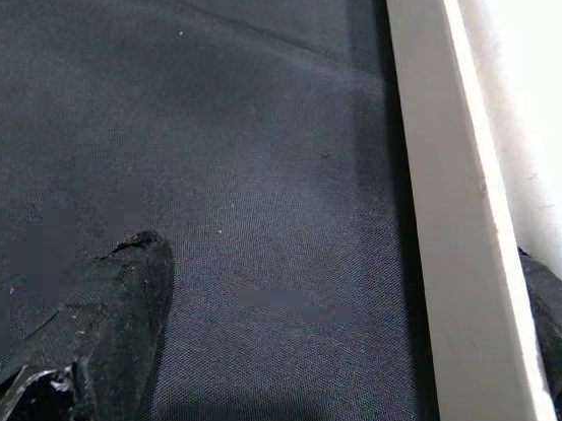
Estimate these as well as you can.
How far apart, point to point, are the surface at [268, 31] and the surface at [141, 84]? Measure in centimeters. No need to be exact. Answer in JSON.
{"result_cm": 6}

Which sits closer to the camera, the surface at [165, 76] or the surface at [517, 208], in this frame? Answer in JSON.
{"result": "surface at [517, 208]"}

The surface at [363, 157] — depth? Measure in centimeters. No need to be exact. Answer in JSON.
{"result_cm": 14}

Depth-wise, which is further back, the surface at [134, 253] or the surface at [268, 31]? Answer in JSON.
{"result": "surface at [268, 31]"}

